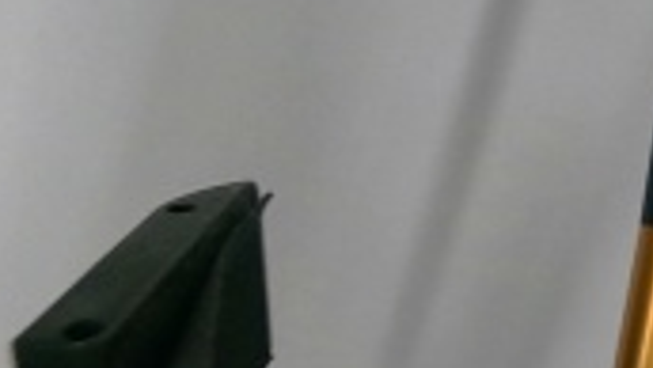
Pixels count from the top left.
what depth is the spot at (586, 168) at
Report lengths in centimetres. 18.0
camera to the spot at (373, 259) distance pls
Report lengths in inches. 7.8
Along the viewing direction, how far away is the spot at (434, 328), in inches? 7.8
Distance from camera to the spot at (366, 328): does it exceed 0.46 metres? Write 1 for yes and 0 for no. 0
